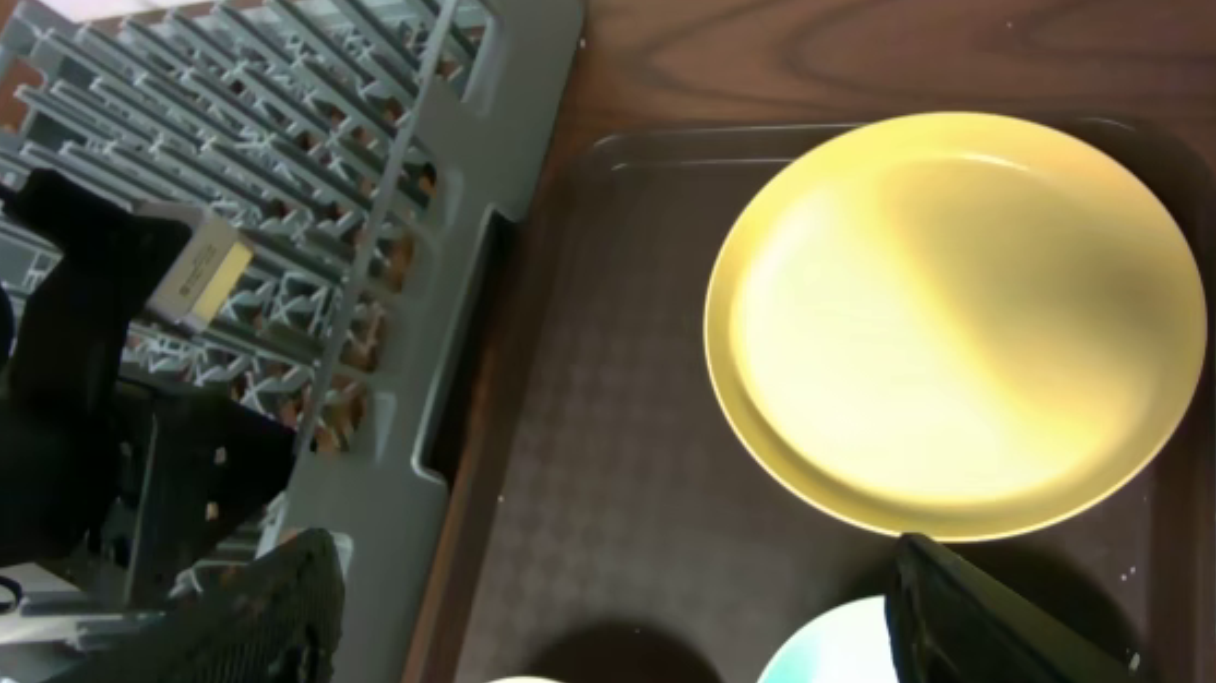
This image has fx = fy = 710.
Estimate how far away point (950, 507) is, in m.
0.275
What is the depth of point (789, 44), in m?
0.384
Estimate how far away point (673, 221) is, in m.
0.372
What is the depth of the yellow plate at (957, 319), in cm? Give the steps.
True size ≈ 18.2 cm
Edges: (956, 114), (956, 540)
Apparent size = 540 - 114 = 426 px
Distance from the camera = focal length * true size / apparent size = 710 * 18.2 / 426 = 30.3 cm
